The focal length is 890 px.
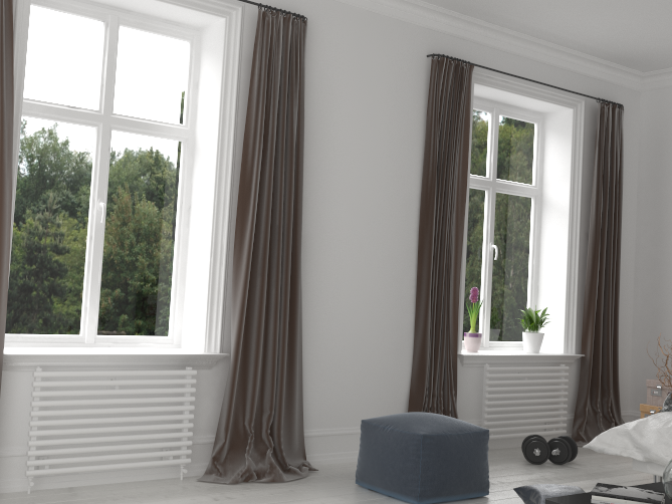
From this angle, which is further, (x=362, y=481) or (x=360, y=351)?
(x=360, y=351)

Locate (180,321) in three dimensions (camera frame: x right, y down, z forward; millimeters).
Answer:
(-923, 413, 5295)

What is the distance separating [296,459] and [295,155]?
1792 mm

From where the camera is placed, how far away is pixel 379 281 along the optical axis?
228 inches

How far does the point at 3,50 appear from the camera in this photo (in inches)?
167

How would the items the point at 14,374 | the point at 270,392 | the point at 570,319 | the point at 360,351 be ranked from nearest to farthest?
1. the point at 14,374
2. the point at 270,392
3. the point at 360,351
4. the point at 570,319

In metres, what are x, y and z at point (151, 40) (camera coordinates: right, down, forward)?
(-1.09, -1.24, 5.22)

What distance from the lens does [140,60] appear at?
204 inches

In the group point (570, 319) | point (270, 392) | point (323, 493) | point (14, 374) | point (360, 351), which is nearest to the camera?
point (14, 374)

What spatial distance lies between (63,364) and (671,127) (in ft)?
17.1

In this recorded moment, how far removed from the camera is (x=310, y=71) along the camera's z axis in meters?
5.47

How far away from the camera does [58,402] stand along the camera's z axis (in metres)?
4.42

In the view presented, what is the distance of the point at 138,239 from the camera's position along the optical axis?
517 cm

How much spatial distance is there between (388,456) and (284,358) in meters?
0.86

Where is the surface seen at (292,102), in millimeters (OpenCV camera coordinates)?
(-254, -879, 5233)

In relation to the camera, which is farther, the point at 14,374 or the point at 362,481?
the point at 362,481

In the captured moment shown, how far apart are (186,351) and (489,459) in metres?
2.26

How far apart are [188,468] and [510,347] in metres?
3.04

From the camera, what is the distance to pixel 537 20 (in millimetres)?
6181

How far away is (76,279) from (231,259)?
0.86 meters

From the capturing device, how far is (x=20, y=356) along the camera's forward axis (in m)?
4.35

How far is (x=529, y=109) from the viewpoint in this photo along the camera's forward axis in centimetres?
716

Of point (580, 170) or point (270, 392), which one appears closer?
point (270, 392)
